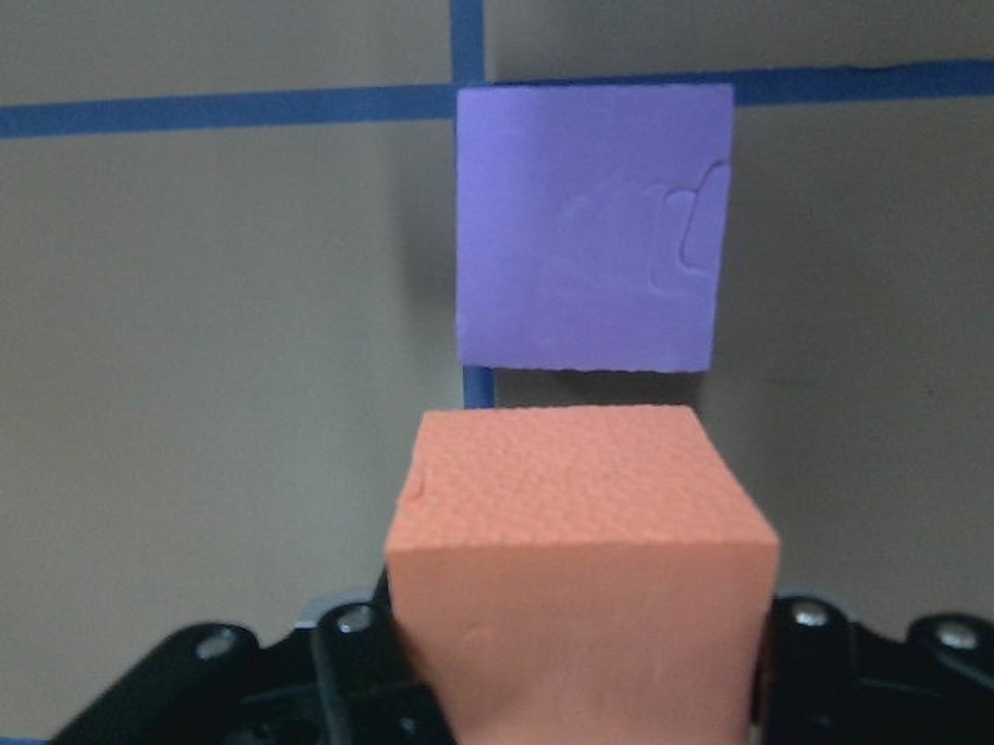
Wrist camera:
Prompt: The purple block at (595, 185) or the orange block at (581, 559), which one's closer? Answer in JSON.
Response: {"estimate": "orange block"}

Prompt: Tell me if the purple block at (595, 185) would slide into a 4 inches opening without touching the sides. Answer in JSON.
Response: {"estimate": true}

